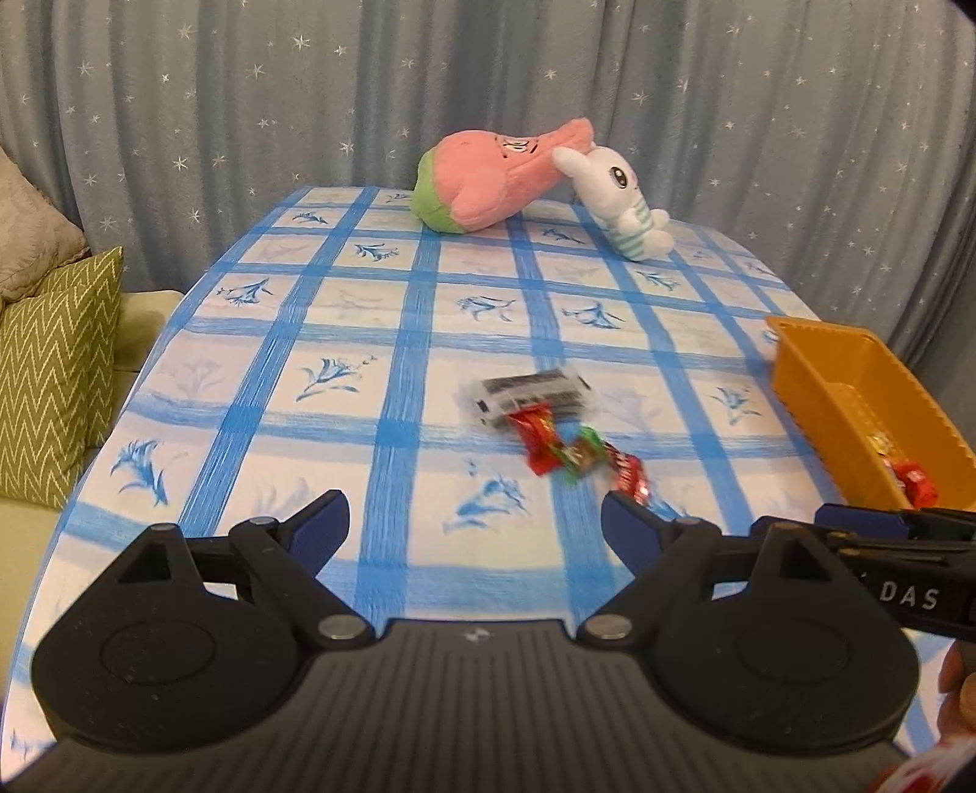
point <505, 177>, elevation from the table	84 mm
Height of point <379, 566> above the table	0 mm
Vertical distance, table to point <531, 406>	22 mm
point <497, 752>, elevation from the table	173 mm
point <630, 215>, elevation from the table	66 mm
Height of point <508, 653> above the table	165 mm
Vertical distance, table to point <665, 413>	0 mm
